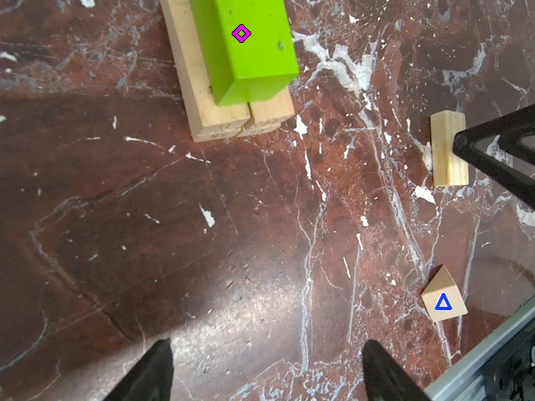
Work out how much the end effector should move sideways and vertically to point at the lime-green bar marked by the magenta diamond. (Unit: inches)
0.4 inches left, 3.8 inches up
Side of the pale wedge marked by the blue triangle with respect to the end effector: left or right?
Right
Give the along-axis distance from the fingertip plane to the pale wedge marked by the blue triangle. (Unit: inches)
4.1 inches
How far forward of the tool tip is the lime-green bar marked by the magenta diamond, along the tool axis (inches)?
2.1 inches
